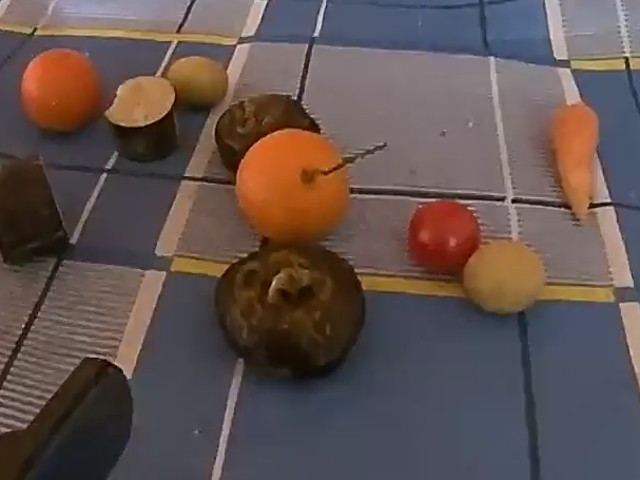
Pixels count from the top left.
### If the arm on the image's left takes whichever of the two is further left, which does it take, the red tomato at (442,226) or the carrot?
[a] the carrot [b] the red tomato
b

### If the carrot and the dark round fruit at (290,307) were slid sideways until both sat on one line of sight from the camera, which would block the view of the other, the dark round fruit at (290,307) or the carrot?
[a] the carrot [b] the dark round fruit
b

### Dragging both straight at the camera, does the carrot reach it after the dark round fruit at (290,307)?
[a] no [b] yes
b

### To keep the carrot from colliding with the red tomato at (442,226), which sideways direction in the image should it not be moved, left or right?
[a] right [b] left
b

